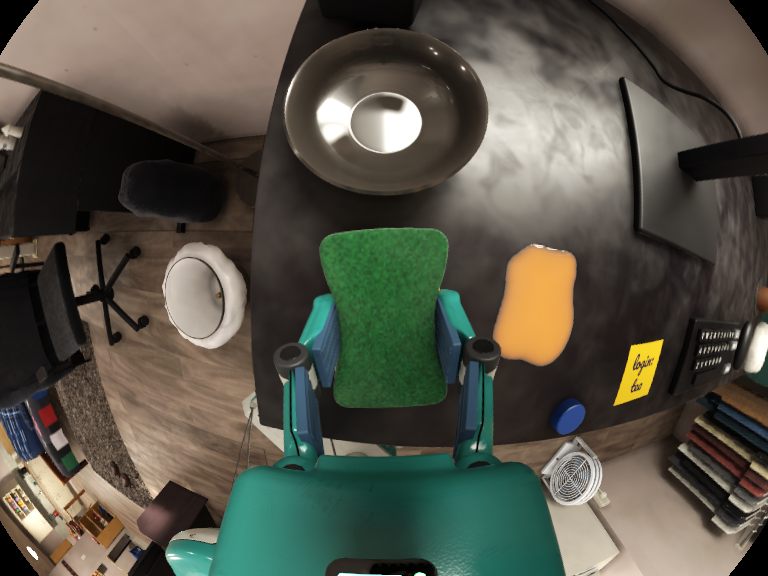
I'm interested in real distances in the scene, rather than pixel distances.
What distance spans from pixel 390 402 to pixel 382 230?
0.302 ft

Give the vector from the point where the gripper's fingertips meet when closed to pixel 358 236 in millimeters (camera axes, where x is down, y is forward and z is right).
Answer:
(-43, -8, -14)

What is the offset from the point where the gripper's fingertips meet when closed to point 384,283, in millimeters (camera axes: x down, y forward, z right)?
(-21, -5, -1)

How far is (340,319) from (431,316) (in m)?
0.04

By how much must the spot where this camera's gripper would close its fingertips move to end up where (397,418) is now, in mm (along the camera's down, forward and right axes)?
(85, 64, 9)

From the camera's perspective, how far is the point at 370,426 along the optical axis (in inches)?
7.90

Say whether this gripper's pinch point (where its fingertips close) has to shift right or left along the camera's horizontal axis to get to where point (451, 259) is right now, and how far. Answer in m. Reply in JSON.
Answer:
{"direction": "right", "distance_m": 0.044}

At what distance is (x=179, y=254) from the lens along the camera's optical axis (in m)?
0.72

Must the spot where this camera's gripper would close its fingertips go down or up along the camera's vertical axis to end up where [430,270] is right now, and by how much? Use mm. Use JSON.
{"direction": "up", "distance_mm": 27}

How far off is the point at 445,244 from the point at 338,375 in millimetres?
86

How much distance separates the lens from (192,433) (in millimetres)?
1124

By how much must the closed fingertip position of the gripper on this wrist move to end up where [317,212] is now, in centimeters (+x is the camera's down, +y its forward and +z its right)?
(-7.0, 4.1, -4.7)

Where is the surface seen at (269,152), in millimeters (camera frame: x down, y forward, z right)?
(-99, 169, -84)

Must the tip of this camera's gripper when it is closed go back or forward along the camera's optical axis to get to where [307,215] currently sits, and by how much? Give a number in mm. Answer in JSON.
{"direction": "forward", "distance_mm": 41}

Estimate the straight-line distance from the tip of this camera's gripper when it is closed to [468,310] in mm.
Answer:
76

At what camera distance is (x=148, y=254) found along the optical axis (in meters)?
0.97

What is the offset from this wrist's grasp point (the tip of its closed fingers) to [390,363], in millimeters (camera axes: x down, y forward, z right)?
(20, 2, 2)

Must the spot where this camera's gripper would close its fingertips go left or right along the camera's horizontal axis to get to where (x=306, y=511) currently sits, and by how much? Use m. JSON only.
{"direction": "left", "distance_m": 0.017}

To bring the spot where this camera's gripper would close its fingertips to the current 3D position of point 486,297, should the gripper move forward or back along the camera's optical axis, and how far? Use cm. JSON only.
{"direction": "forward", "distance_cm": 4.7}

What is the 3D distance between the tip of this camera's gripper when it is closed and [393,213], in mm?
79
